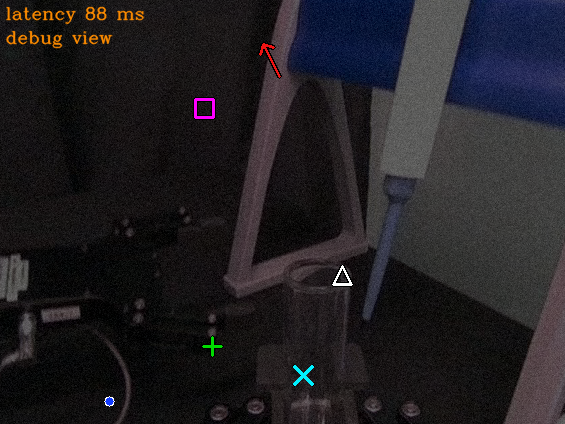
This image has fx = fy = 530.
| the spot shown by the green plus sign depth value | 31.7 centimeters |
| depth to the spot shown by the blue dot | 37.7 centimeters |
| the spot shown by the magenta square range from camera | 77.6 centimeters |
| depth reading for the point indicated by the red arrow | 76.9 centimeters |
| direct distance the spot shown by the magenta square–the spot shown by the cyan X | 67.4 centimeters |
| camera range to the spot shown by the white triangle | 14.5 centimeters |
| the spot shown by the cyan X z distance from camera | 14.4 centimeters |
